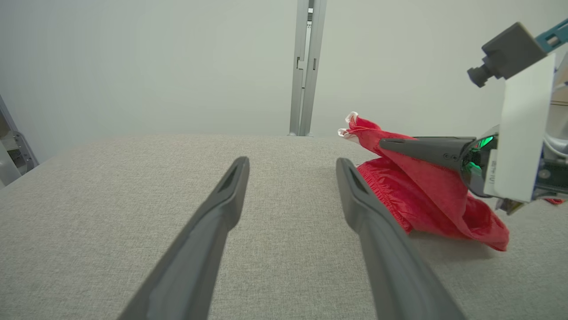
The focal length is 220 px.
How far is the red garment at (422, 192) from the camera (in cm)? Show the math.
Real size ≈ 18.3 cm
Edges: (351, 116), (464, 238)
Size in pixels = √((464 − 351)² + (238 − 116)²) = 166 px
Distance from the camera = focal length × real size / size in pixels = 220 × 18.3 / 166 = 24.3 cm
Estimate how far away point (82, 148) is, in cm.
40.7
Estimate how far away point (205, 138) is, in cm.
45.2
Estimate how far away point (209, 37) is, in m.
0.637
